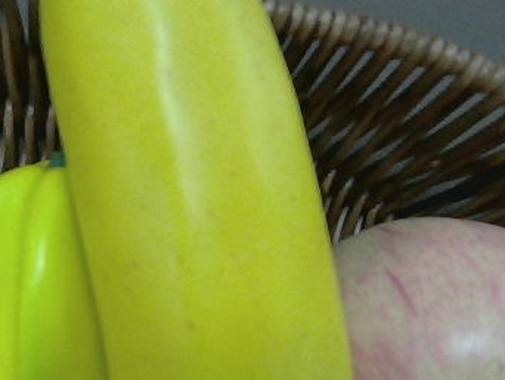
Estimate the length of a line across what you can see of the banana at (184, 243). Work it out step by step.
True span ≈ 4.1 cm
Opposite edges: (84, 254), (324, 228)
Span in pixels = √((324 − 84)² + (254 − 228)²) = 241 px
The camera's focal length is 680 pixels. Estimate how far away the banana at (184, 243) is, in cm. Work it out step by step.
Distance from the camera = focal length × true span / span in pixels = 680 × 4.1 / 241 = 11.6 cm
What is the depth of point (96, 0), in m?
0.110
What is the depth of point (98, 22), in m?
0.110
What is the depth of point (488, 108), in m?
0.152
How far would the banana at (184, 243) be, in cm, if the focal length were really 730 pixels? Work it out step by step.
Distance from the camera = focal length × true span / span in pixels = 730 × 4.1 / 241 = 12.4 cm
